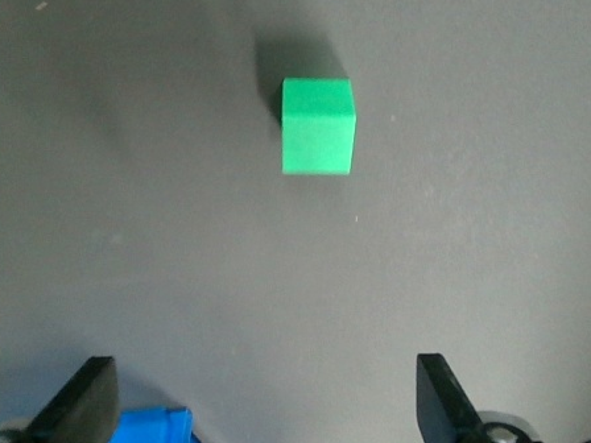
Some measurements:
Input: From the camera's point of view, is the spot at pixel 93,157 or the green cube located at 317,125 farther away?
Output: the spot at pixel 93,157
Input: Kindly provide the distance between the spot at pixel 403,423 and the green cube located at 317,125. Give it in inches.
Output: roughly 16.2 inches
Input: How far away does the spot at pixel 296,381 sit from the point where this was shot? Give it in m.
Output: roughly 0.477 meters
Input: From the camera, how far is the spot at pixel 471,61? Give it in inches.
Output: roughly 9.9 inches
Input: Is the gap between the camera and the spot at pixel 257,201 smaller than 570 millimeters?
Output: yes
